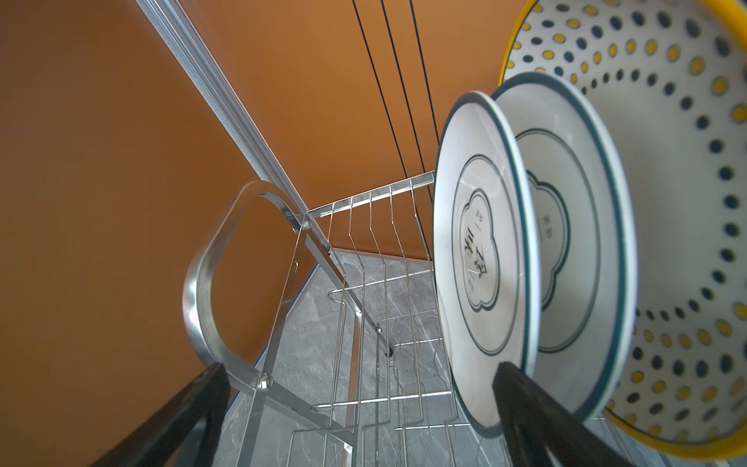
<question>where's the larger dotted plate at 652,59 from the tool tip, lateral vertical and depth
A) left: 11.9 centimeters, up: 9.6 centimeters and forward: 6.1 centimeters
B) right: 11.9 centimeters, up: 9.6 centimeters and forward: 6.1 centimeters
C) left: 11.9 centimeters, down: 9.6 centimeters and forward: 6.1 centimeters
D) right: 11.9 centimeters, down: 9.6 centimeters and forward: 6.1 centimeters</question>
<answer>B</answer>
